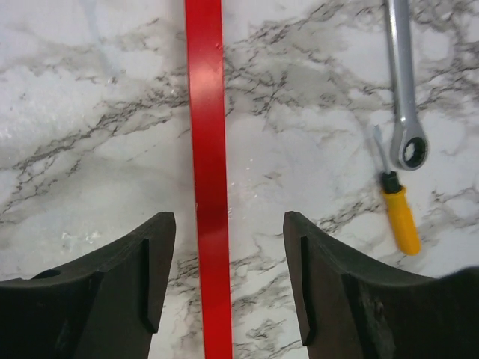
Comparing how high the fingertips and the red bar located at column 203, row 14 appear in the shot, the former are lower.
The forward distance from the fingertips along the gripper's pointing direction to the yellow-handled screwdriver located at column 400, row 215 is 5.9 cm.
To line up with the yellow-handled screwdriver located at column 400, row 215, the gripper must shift right.
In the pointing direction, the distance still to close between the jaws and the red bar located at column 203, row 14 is 8.9 cm.
